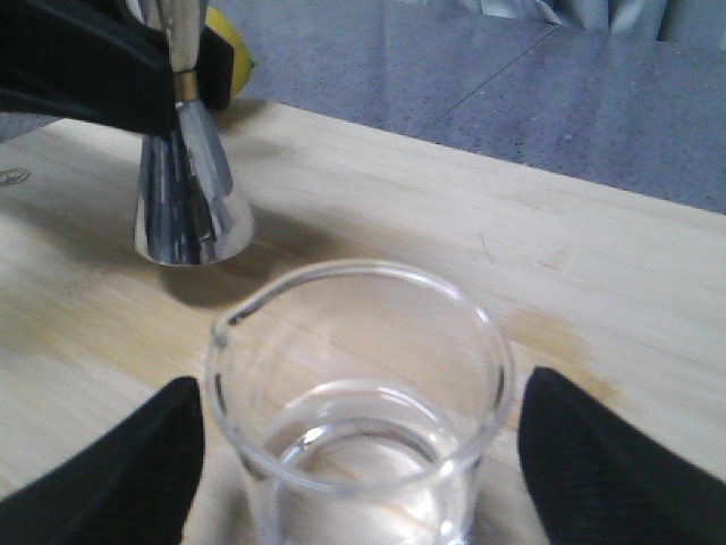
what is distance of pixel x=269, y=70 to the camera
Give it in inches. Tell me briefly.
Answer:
The z-distance from the camera to pixel x=269, y=70 is 17.1 inches.
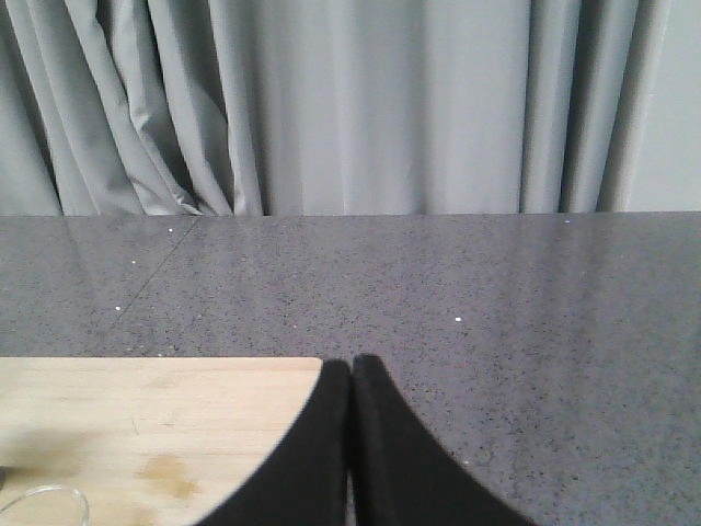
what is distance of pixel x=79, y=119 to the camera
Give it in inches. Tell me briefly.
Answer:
The z-distance from the camera to pixel x=79, y=119 is 26.9 inches.
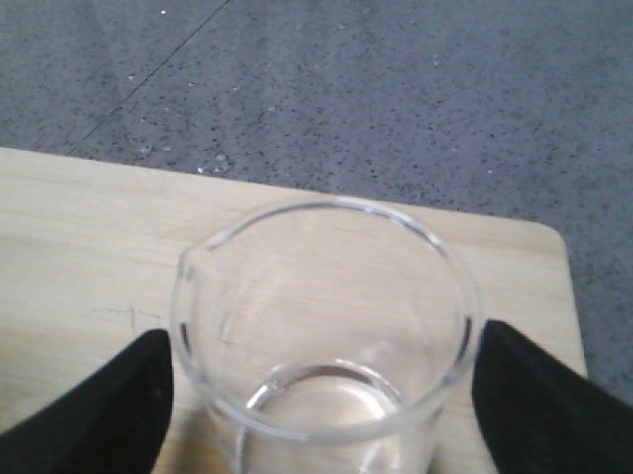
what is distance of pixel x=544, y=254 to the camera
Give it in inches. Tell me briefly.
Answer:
The z-distance from the camera to pixel x=544, y=254 is 6.9 inches.
